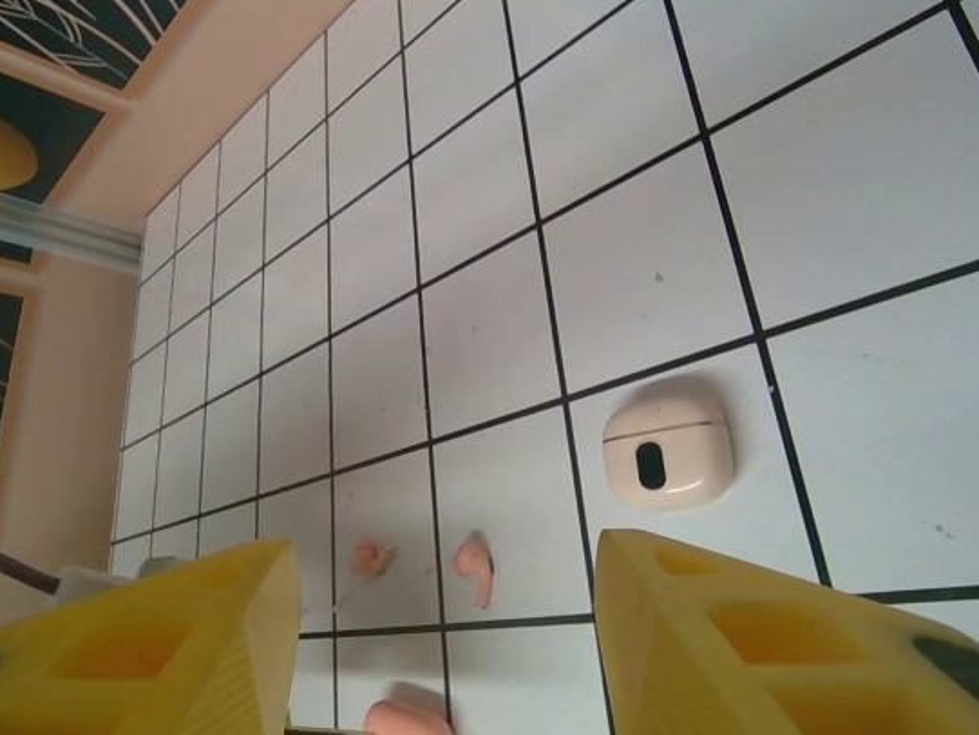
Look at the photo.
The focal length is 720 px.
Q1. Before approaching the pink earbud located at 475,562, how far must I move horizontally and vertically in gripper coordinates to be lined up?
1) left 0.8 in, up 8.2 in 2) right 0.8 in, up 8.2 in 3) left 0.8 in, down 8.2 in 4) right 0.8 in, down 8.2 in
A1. 4

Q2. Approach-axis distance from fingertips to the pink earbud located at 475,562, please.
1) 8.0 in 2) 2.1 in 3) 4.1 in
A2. 1

